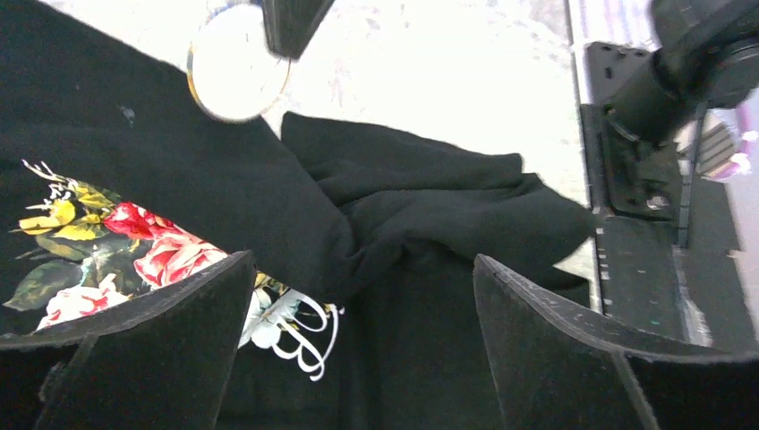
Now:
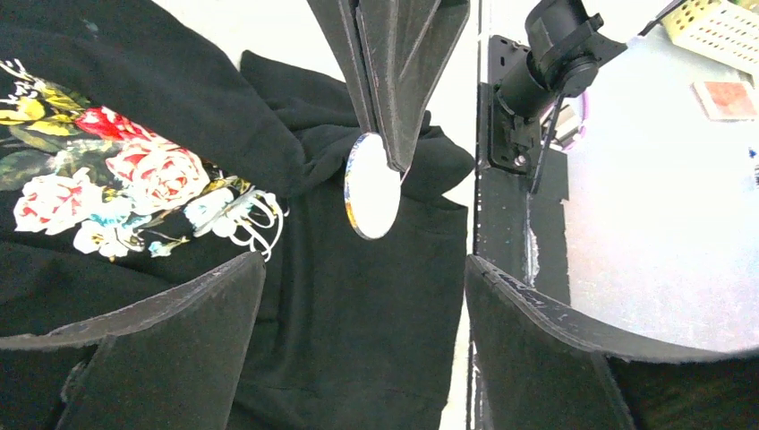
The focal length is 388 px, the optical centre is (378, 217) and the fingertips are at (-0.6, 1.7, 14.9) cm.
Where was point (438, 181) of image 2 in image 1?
[544, 252]
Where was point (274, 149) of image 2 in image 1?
[312, 232]
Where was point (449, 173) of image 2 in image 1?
[562, 239]
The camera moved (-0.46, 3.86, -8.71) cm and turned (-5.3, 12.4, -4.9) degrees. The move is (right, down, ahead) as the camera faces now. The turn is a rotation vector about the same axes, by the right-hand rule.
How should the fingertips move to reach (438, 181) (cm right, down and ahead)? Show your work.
Match in image 1: (544, 252)
Lens distortion: small
With the camera's turn undone = (544, 252) rotated by (5.3, -12.4, 4.9) degrees = (449, 224)
Disparity in y = 224 - 181 = 43 px
Pixels from centre = 224 - 217 = 7 px
Depth = (focal length * move down - pixels from centre * move ahead) / disparity = (388 * 3.86 - 7 * (-8.71)) / 43 = (1497.68 - (-60.97)) / 43 = 1558.65 / 43 = 36.2 cm
Right of the camera = (x - centre x) * depth / focal length = (438 - 378) * 36.2 / 388 = 5.6 cm
Down from the camera = (y - centre y) * depth / focal length = (181 - 217) * 36.2 / 388 = -3.4 cm
Offset = (right, down, depth) - fingertips = (5.6, -3.4, 36.2) - (-0.6, 1.7, 14.9) = (6.2, -5.1, 21.3) cm
Would closing now pinch that exact spot? no
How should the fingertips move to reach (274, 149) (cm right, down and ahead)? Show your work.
Match in image 1: (312, 232)
Lens distortion: small
With the camera's turn undone = (312, 232) rotated by (5.3, -12.4, 4.9) degrees = (221, 186)
Disparity in x = 221 - 274 = -53 px
Pixels from centre = 221 - 378 = -157 px
Depth = (focal length * move right - pixels from centre * move ahead) / disparity = (388 * (-0.46) - (-157) * (-8.71)) / (-53) = (-178.48 - 1367.47) / (-53) = -1545.95 / (-53) = 29.2 cm
Right of the camera = (x - centre x) * depth / focal length = (274 - 378) * 29.2 / 388 = -7.8 cm
Down from the camera = (y - centre y) * depth / focal length = (149 - 217) * 29.2 / 388 = -5.1 cm
Offset = (right, down, depth) - fingertips = (-7.8, -5.1, 29.2) - (-0.6, 1.7, 14.9) = (-7.2, -6.8, 14.3) cm
Would closing now pinch that exact spot? no
